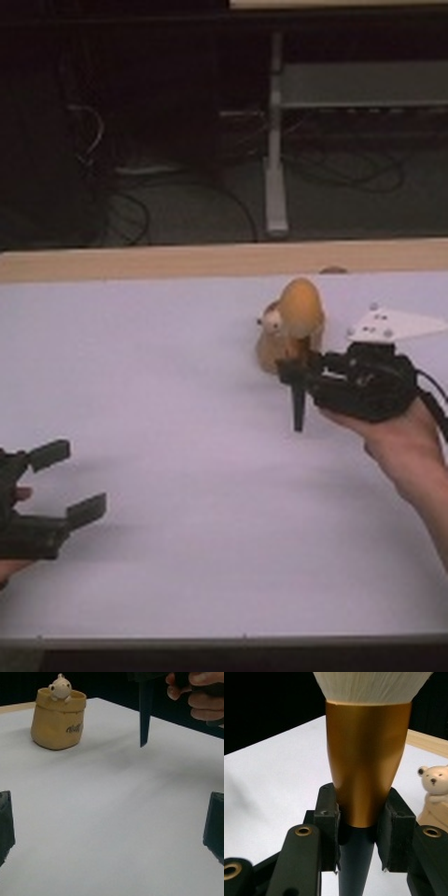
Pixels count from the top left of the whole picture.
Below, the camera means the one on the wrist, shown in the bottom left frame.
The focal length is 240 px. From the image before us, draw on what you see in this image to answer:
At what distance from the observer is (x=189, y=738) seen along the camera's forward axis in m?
0.544

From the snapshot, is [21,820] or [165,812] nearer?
[21,820]

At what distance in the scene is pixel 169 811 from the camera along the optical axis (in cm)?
29.6

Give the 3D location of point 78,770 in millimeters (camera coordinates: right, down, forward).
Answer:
(-47, -18, 331)

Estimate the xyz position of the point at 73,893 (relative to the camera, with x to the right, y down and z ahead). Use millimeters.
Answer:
(-29, 82, 177)

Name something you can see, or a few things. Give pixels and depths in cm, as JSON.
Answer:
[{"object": "holder", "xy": [58, 719], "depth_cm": 34.3}]

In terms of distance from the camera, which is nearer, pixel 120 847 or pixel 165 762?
pixel 120 847

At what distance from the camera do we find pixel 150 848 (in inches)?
9.29

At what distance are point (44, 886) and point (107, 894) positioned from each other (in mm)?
49

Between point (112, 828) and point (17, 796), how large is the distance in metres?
0.109

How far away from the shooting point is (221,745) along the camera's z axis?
54.4cm

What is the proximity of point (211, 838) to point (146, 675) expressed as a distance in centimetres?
21.7

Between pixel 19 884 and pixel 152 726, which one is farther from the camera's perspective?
pixel 152 726

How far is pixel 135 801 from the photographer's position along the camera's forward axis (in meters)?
0.298

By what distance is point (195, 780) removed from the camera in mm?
381

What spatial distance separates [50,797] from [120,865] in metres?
0.111

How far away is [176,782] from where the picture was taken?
1.187 feet

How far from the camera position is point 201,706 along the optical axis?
0.322m
